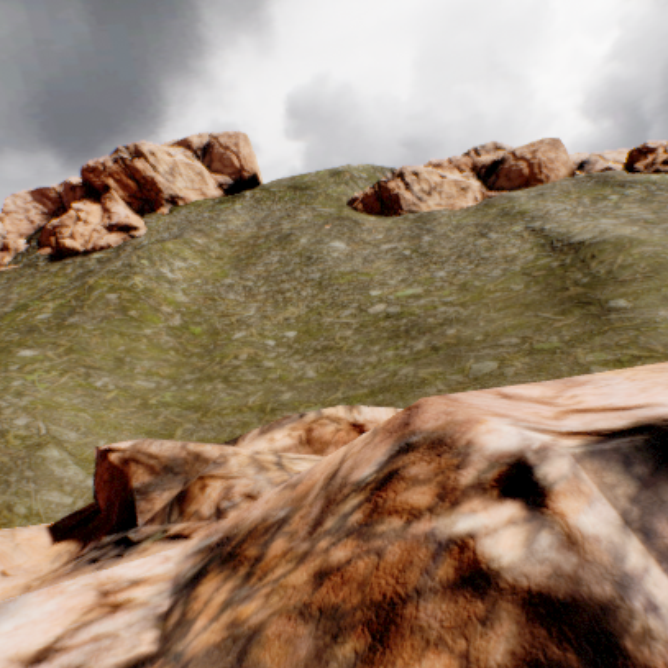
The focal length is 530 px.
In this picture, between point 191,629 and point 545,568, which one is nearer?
point 545,568

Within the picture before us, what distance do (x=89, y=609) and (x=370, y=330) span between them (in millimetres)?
26543

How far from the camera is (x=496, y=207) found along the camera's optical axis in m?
50.5

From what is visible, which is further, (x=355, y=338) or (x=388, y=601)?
(x=355, y=338)

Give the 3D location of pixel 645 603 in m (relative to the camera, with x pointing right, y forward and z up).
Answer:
(1.54, 2.44, -1.33)

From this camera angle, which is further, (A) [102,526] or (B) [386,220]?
(B) [386,220]

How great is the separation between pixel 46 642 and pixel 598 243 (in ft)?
104

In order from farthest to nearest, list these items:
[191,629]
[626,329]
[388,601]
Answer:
[626,329] > [191,629] > [388,601]

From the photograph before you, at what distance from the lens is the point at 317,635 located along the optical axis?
2727 mm

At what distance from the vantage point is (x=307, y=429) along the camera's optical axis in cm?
1516

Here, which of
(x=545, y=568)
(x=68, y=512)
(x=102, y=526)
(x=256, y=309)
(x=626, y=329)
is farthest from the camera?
(x=256, y=309)

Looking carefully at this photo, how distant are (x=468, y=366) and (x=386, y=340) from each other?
706 cm

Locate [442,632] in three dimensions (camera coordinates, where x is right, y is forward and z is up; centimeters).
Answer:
(52, 240, -144)

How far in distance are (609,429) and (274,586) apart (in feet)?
7.96

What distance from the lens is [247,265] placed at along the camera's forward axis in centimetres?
4907

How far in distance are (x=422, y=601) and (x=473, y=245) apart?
132 feet

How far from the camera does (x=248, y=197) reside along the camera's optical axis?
76618mm

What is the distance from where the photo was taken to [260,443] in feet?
50.4

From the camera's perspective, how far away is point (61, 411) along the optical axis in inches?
871

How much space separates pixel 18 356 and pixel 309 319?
16.6m

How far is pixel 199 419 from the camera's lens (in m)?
23.3

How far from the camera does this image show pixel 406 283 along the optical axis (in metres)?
36.5

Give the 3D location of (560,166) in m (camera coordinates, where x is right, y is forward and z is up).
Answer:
(24.09, 57.00, 17.55)
